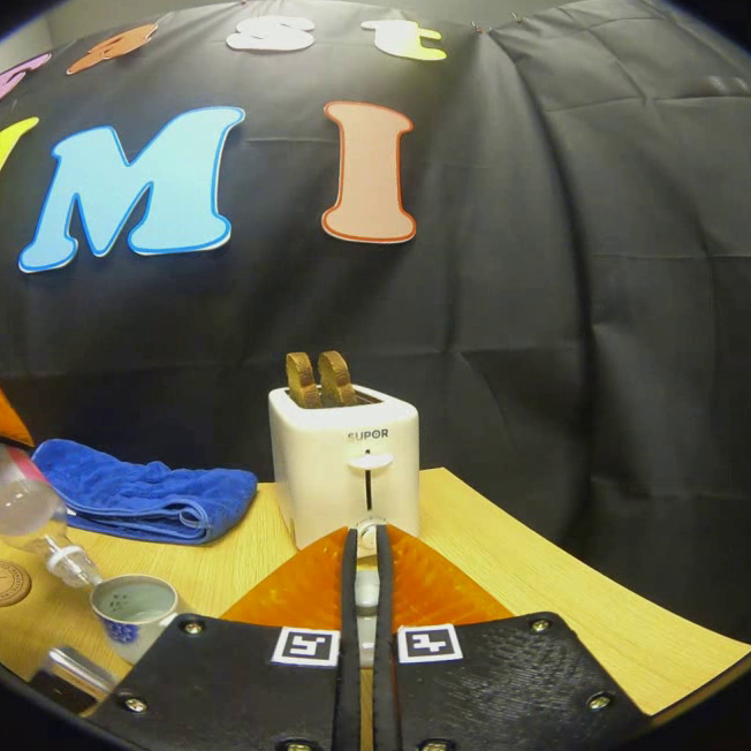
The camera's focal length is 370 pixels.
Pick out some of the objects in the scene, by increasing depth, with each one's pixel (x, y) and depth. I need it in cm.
- white toaster: [351, 465], 29.4 cm
- blue towel: [104, 493], 35.6 cm
- round wooden coaster: [302, 387], 36.9 cm
- round wooden coaster: [336, 389], 38.2 cm
- blue letter M: [179, 168], 42.0 cm
- orange letter I: [368, 207], 52.6 cm

